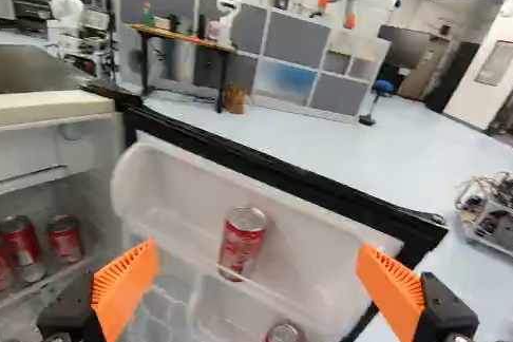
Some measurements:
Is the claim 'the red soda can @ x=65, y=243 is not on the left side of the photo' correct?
no
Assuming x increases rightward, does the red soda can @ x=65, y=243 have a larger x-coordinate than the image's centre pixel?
no
